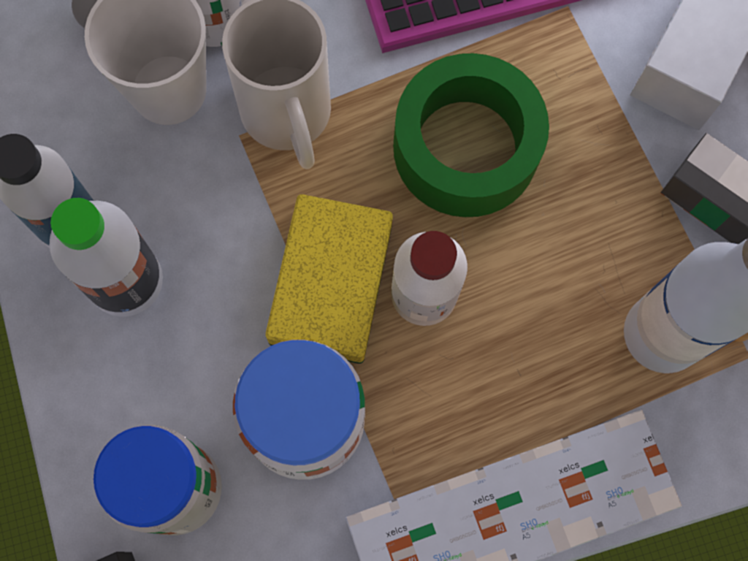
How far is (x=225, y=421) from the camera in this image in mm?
789

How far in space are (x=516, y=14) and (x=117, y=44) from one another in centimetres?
30.9

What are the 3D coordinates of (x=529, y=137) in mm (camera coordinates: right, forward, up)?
(113, 794, 104)

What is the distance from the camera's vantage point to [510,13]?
85.9 cm

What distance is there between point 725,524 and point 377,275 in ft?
3.45

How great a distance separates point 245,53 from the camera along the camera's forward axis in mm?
801

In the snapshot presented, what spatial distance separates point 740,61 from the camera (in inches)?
31.68

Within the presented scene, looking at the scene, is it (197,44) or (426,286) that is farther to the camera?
(197,44)

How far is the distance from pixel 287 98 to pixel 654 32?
315 millimetres

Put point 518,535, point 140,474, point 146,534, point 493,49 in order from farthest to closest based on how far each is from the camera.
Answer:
point 493,49
point 146,534
point 518,535
point 140,474

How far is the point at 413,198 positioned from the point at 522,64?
0.14m

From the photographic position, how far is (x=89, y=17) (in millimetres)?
761

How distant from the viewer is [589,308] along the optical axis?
813 mm

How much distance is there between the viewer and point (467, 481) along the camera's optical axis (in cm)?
71.4

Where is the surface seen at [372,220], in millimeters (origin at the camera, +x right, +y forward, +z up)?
(-1, 796, 44)

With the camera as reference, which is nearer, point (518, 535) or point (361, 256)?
point (518, 535)

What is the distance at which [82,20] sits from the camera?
0.83 metres
